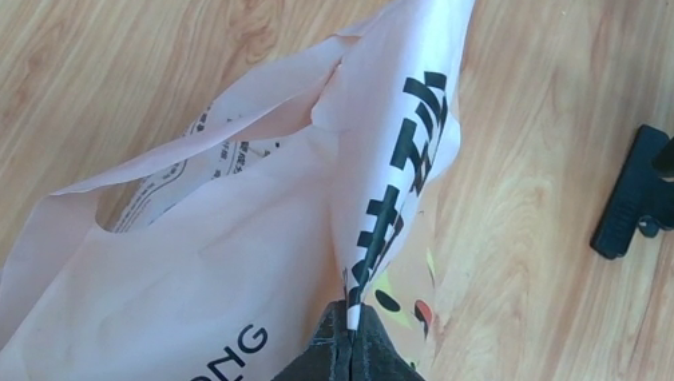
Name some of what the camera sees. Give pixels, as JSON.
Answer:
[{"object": "bag", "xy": [179, 296]}]

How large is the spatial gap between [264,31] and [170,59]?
0.053 m

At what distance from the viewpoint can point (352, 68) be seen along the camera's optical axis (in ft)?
0.485

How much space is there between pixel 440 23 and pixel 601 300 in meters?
0.284

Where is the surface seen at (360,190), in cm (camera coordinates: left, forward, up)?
(-0.5, 12.6, 0.0)

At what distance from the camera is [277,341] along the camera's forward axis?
0.138 meters

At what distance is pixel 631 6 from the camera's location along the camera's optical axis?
1.376ft

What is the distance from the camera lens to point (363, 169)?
12.8 centimetres

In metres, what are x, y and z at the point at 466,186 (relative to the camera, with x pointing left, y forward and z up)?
(-0.076, 0.340, 0.002)

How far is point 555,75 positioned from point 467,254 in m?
0.141

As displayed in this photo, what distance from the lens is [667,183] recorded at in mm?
380

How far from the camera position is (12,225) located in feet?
0.843

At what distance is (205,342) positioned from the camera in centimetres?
14.0

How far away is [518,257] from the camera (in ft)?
1.119

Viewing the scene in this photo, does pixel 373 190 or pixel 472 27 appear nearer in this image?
pixel 373 190

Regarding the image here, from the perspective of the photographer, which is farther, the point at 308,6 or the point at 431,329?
the point at 308,6

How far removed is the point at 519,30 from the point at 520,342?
19.9 cm
